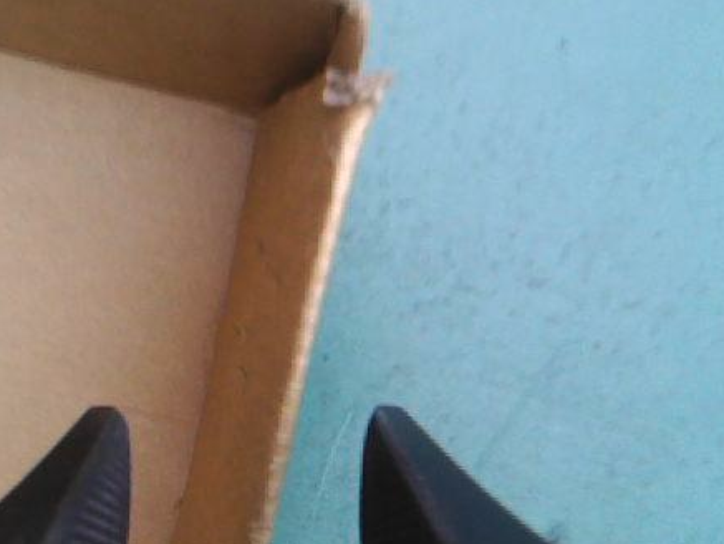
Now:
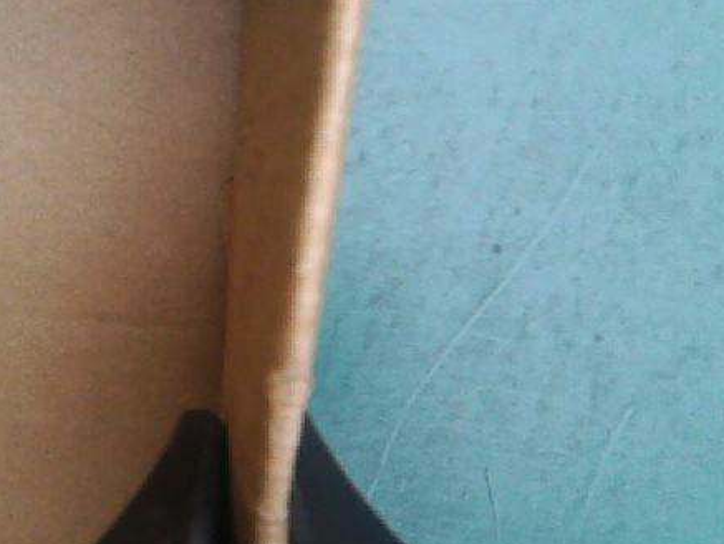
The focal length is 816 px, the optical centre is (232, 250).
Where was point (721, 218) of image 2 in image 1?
[380, 255]
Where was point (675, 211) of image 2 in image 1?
[346, 250]
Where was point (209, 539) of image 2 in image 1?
on the gripper
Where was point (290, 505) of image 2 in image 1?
on the gripper
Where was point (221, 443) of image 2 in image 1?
on the gripper
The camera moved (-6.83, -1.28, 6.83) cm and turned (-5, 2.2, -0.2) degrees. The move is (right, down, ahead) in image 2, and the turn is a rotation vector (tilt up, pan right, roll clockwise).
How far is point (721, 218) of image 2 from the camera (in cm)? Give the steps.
Same point in image 1: (380, 255)
Lens distortion: small
With the camera's turn undone = (380, 255) rotated by (5, -2.2, 0.2) degrees = (348, 184)
Parallax in x = 348 - 721 = -373 px
Pixels from centre = 348 - 232 = 116 px
Depth = (focal length * move right - pixels from centre * move ahead) / parallax = (816 * (-6.83) - 116 * 6.83) / (-373) = (-5573.28 - 792.28) / (-373) = -6365.56 / (-373) = 17.1 cm
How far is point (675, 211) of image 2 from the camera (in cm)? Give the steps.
Same point in image 1: (346, 250)
Lens distortion: small
With the camera's turn undone = (346, 250) rotated by (5, -2.2, 0.2) degrees = (315, 179)
Parallax in x = 315 - 675 = -360 px
Pixels from centre = 315 - 232 = 83 px
Depth = (focal length * move right - pixels from centre * move ahead) / parallax = (816 * (-6.83) - 83 * 6.83) / (-360) = (-5573.28 - 566.89) / (-360) = -6140.17 / (-360) = 17.1 cm
